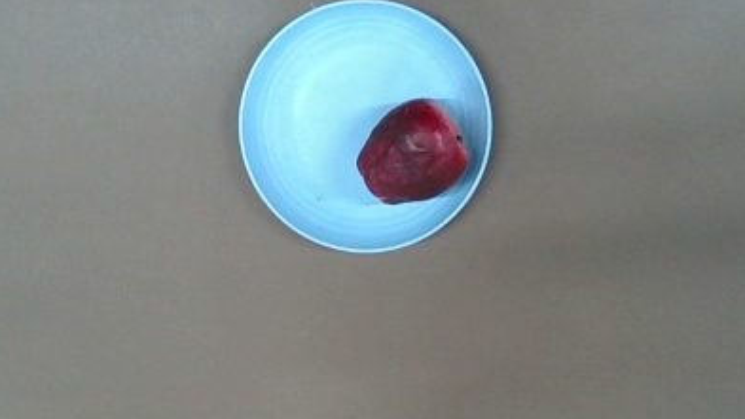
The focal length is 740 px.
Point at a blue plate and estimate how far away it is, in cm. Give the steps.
Location: (351, 57)
Edges: (239, 126), (491, 126)
Span in the image = 491 - 239 = 252 px
Real span: about 19.8 cm
Depth = focal length * real span / span in the image = 740 * 19.8 / 252 = 58.1 cm
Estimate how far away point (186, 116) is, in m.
0.604
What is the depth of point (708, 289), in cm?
61.2
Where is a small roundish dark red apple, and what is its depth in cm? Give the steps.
Location: (416, 156)
Edges: (375, 195), (451, 118)
Span in the image = sqrt((451 - 375)^2 + (195 - 118)^2) = 108 px
Real span: about 8.0 cm
Depth = focal length * real span / span in the image = 740 * 8.0 / 108 = 54.8 cm
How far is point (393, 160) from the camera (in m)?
0.539
